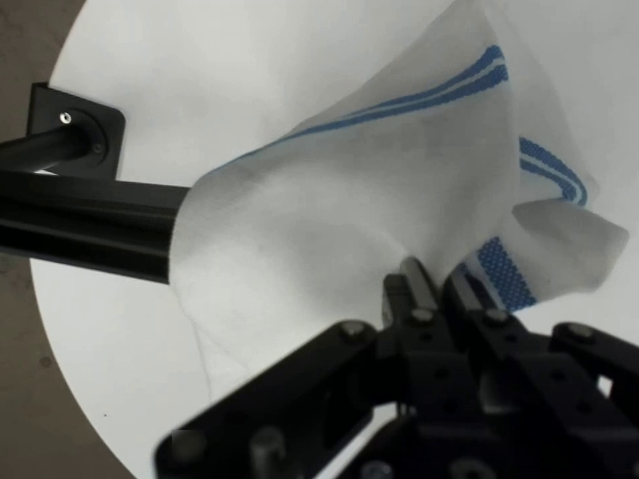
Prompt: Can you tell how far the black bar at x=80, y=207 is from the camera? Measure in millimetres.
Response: ~243 mm

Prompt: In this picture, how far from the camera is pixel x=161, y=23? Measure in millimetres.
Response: ~448 mm

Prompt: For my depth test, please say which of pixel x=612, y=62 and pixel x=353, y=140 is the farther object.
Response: pixel x=612, y=62

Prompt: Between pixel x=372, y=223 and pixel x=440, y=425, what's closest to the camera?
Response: pixel x=440, y=425

